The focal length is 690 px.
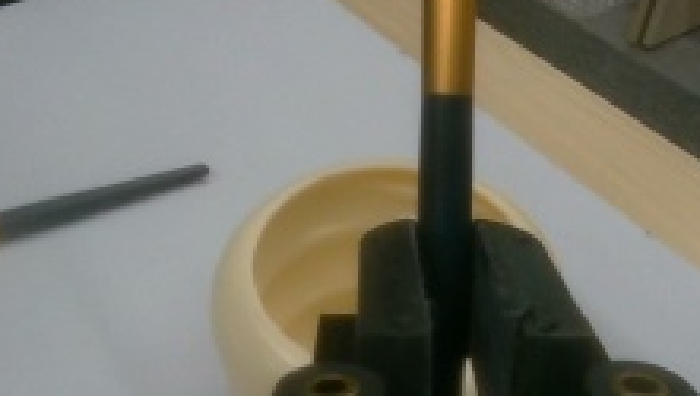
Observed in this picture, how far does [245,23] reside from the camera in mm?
477

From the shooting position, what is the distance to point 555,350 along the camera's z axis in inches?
2.83

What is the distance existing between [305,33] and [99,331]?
0.831ft

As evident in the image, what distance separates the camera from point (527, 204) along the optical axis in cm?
35.6

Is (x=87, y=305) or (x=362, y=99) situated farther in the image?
(x=362, y=99)

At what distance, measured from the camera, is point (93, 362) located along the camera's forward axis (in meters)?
0.285

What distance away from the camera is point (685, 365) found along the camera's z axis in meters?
0.284

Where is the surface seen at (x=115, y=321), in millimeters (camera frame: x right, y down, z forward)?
(-101, 54, 300)

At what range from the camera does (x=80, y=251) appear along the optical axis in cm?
32.9

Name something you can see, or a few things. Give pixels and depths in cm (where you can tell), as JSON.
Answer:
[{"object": "cream ribbed cup", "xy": [305, 280], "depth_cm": 24.2}, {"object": "makeup brush", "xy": [448, 42]}]

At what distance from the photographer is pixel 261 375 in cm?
18.2

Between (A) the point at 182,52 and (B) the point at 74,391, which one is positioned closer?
(B) the point at 74,391

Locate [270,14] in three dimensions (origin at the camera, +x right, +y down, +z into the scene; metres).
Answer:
(-0.054, -0.127, 0.486)

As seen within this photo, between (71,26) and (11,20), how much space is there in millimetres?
41

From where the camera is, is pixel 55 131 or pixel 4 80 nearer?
pixel 55 131

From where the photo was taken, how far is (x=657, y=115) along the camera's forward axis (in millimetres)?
1519

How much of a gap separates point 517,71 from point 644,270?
0.201 meters

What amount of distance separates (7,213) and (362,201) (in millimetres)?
192
